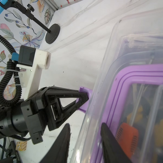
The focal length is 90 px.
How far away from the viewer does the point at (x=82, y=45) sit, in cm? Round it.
Roughly 34 centimetres.

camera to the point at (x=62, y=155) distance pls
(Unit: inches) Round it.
Estimated at 3 inches.

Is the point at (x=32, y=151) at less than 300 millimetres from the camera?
no

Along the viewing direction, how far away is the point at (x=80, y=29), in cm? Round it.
37 centimetres or so.

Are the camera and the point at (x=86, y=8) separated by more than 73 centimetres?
no

